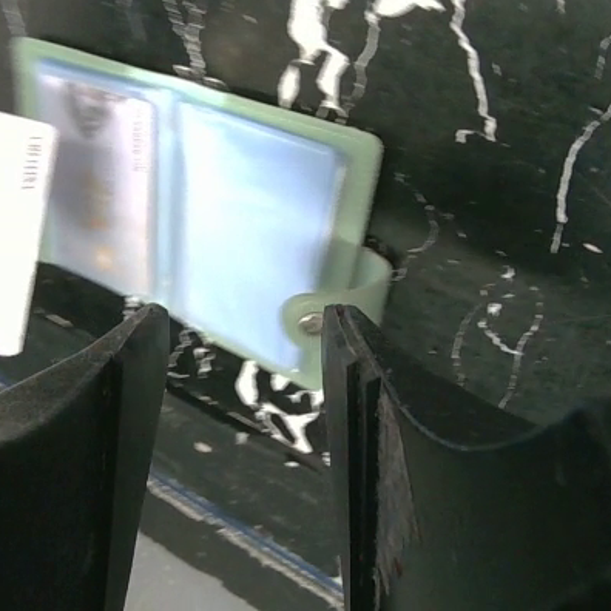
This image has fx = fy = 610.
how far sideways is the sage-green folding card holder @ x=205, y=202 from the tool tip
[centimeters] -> Around 1.7 cm left.
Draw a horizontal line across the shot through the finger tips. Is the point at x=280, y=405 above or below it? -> In the shot, the point at x=280, y=405 is below the finger tips.
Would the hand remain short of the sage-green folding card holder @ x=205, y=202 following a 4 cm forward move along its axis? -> yes
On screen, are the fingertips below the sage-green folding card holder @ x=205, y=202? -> Yes.
